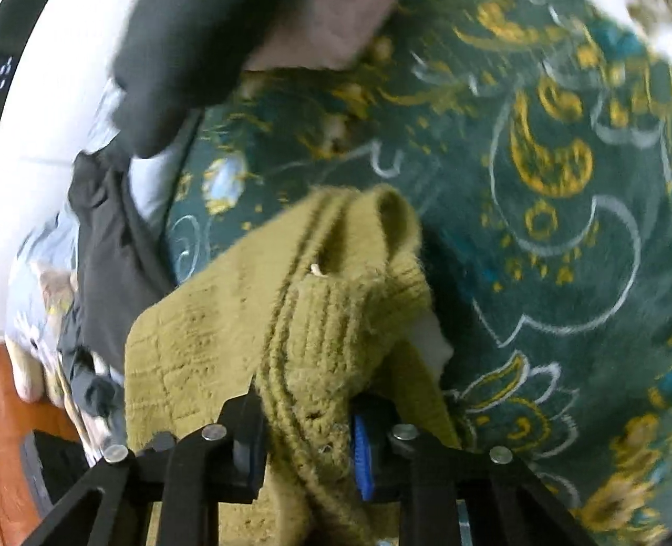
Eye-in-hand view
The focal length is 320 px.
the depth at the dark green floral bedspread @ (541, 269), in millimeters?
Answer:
Close to 131mm.
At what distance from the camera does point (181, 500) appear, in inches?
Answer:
Roughly 1.9in from the viewpoint.
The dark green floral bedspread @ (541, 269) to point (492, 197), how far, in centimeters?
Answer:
It comes to 4.3cm.
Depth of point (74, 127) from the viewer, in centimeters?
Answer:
I'd estimate 102.8cm.
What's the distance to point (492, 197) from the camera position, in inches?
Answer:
It's 5.8in away.
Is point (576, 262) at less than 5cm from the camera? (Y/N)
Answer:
N.
